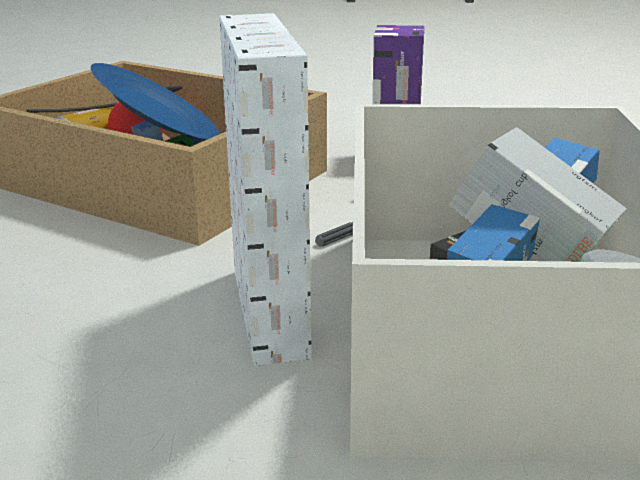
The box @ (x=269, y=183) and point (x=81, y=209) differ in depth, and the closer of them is the box @ (x=269, y=183).
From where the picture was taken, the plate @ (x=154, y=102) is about 45 inches away.
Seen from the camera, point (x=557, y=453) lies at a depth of 24 inches.
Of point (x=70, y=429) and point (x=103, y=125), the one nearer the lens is point (x=70, y=429).
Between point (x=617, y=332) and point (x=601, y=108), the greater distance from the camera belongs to point (x=601, y=108).
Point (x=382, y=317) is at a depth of 23 inches.
